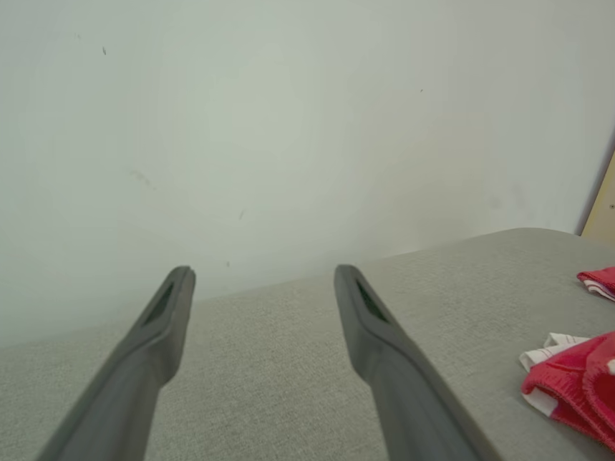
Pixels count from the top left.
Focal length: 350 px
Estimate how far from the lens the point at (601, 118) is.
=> ~109.3 centimeters
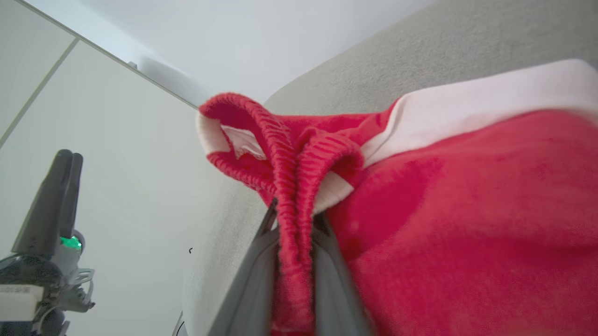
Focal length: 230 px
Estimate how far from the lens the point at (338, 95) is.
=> ~25.9 centimeters
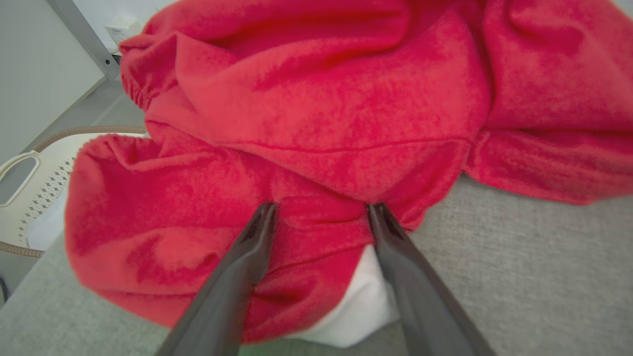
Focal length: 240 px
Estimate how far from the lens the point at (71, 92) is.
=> ~56.7 centimeters
